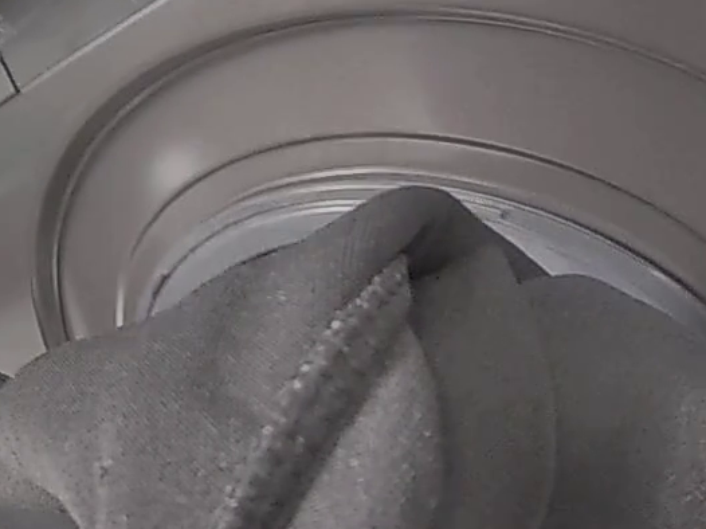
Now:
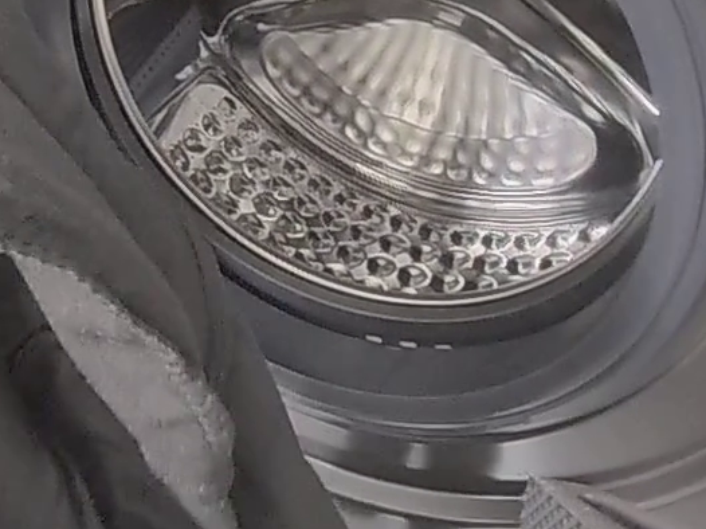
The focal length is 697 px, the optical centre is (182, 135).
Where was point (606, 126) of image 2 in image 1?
hidden
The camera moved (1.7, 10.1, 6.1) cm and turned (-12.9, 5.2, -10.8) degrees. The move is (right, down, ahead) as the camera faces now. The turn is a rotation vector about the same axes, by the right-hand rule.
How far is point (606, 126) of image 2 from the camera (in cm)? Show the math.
Same point in image 1: hidden, so can't triangulate
Estimated depth ≈ 49.1 cm
